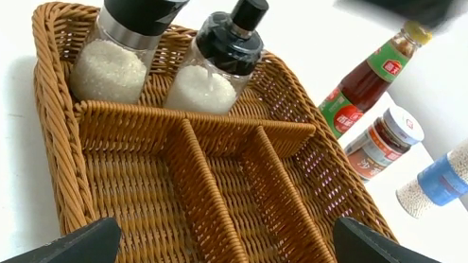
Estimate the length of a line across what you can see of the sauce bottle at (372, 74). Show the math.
Real size ~ 4.3 cm
Opposite edges: (361, 63), (386, 88)
Size in the image = sqrt((386 - 361)**2 + (88 - 63)**2) = 35 px
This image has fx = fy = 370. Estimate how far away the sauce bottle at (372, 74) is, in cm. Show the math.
Depth = focal length * real size / size in the image = 370 * 4.3 / 35 = 45.5 cm
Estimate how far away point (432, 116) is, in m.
0.781
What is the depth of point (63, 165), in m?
0.225
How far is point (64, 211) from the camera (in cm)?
24.4
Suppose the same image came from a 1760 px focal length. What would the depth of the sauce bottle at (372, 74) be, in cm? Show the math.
Depth = focal length * real size / size in the image = 1760 * 4.3 / 35 = 216.2 cm
